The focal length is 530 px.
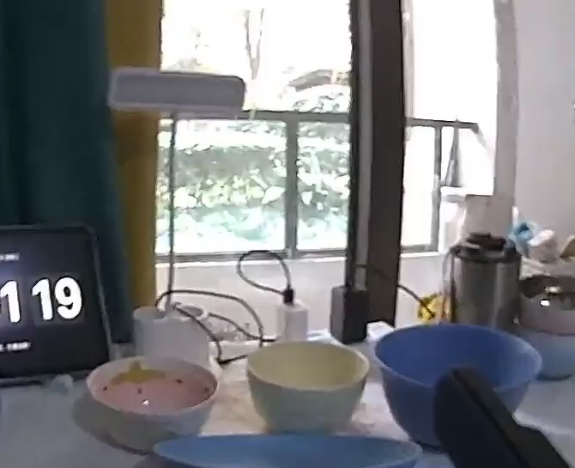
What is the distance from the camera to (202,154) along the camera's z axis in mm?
2175

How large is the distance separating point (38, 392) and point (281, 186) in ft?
5.93

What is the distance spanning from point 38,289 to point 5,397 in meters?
0.13

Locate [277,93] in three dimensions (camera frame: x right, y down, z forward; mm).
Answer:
(-33, -590, 2159)

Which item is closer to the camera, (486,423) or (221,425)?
(486,423)

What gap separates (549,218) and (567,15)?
1.11 m

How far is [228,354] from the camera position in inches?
25.74

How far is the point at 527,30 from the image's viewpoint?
7.827 feet

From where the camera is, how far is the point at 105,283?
0.61 meters

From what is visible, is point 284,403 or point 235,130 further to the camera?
point 235,130

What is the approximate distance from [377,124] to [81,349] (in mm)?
520

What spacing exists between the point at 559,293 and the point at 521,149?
2.17 metres

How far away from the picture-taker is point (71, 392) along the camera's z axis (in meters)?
0.53

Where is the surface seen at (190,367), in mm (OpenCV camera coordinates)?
(-93, 133, 504)

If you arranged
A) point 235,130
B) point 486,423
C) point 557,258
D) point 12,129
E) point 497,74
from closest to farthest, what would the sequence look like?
point 486,423
point 12,129
point 557,258
point 235,130
point 497,74

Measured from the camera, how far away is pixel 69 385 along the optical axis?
0.54 m

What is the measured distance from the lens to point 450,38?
92.46 inches

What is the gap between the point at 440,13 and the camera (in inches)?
91.43

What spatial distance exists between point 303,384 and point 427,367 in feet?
0.44

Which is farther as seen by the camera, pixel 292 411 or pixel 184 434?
pixel 292 411

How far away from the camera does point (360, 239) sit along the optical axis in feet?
2.68

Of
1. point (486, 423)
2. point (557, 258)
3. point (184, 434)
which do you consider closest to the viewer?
point (486, 423)

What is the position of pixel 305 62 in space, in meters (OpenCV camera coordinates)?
(0.085, -0.708, 2.106)
